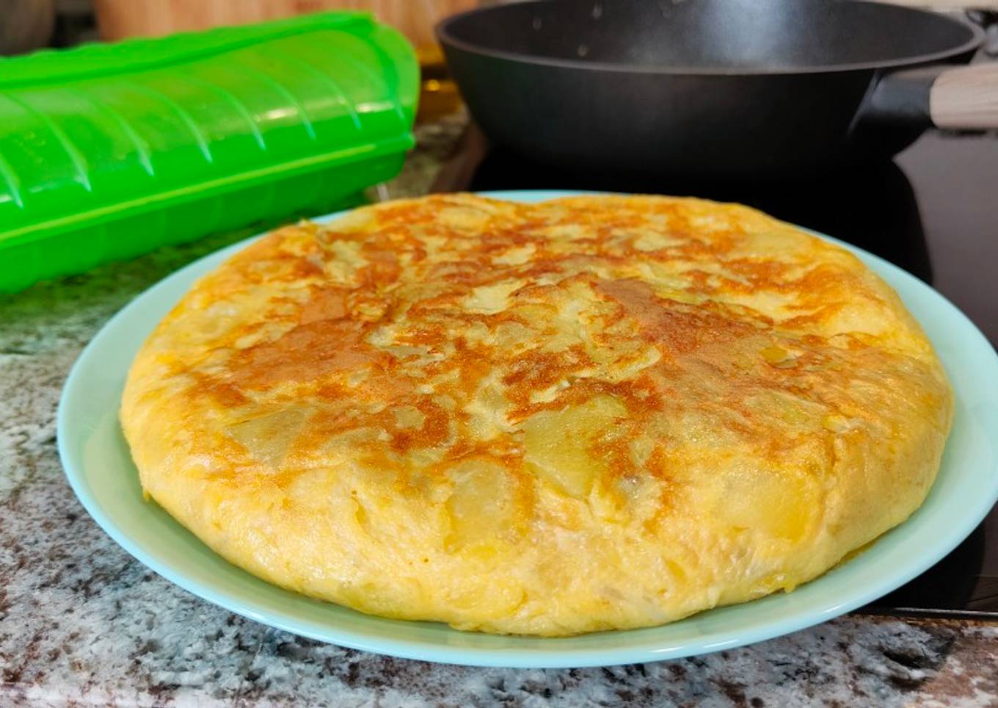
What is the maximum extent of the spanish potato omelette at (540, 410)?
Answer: 22.5 centimeters
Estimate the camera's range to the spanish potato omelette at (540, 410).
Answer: 39.4 centimeters
